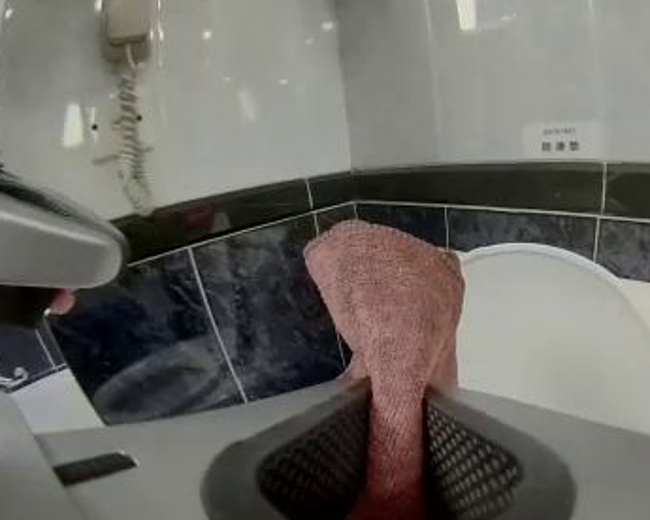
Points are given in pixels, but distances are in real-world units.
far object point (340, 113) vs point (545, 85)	Point (340, 113)
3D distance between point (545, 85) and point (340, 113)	38.8 cm
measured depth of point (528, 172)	29.3 cm
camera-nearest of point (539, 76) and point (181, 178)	Point (539, 76)
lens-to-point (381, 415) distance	9.3 cm
